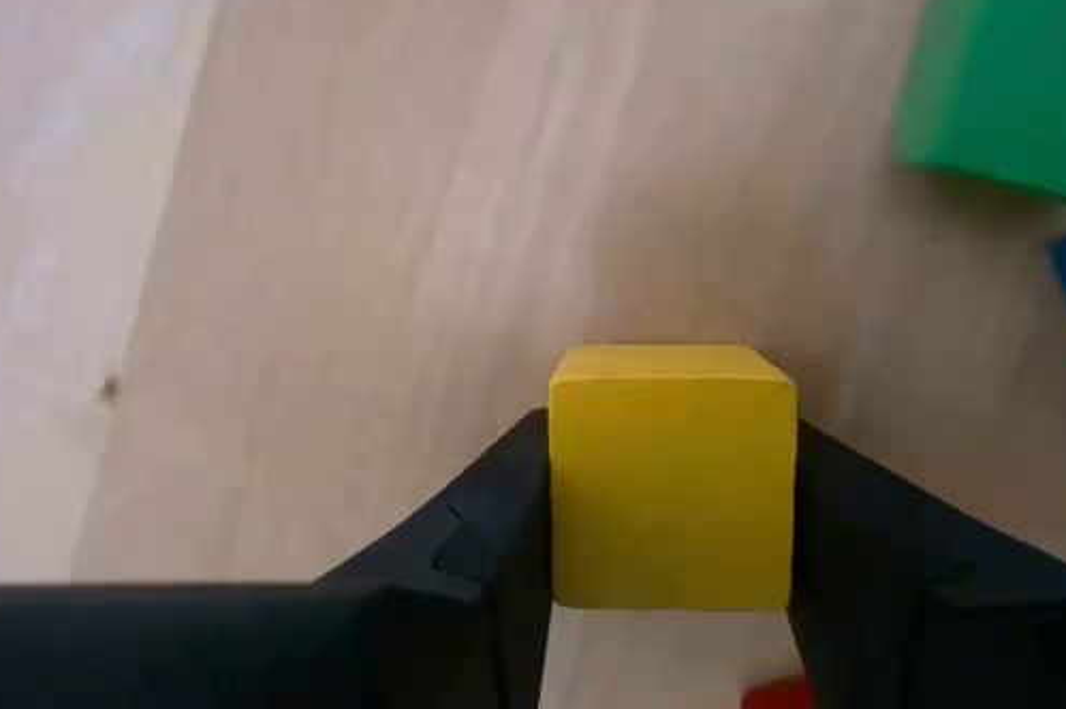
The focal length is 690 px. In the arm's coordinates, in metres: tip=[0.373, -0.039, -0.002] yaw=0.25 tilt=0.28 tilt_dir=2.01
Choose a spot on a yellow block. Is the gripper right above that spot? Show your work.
Yellow block: pixel (671, 473)
Spot straight below the gripper: (652, 451)
Gap right in the image ~ 0.001 m
Gap up in the image ~ 0.004 m
Image right, in the arm's axes = (cos(yaw), sin(yaw)) = (cos(0.25), sin(0.25)) = (0.969, 0.247)
Image up, in the arm's axes = (-sin(yaw), cos(yaw)) = (-0.247, 0.969)
Move = gap right * image right + gap up * image up = 0.001 * (0.969, 0.247) + 0.004 * (-0.247, 0.969) = (0.000, 0.004) m
Goal = tip + move = (0.373, -0.039) + (0.000, 0.004) = (0.373, -0.035) m
Distance to move = sqrt(0.000**2 + 0.004**2) = 0.004 m
Lined up (within 0.02 m)? 0.004 < 0.02, so yes
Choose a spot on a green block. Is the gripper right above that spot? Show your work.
Green block: pixel (1064, 69)
Spot straight below the gripper: (652, 451)
Gap right in the image ~ 0.048 m
Gap up in the image ~ 0.051 m
Image right, in the arm's axes = (cos(yaw), sin(yaw)) = (cos(0.25), sin(0.25)) = (0.969, 0.247)
Image up, in the arm's axes = (-sin(yaw), cos(yaw)) = (-0.247, 0.969)
Move = gap right * image right + gap up * image up = 0.048 * (0.969, 0.247) + 0.051 * (-0.247, 0.969) = (0.034, 0.061) m
Goal = tip + move = (0.373, -0.039) + (0.034, 0.061) = (0.407, 0.022) m
Distance to move = sqrt(0.034**2 + 0.061**2) = 0.070 m
Lined up (within 0.02 m)? 0.070 >= 0.02, so no
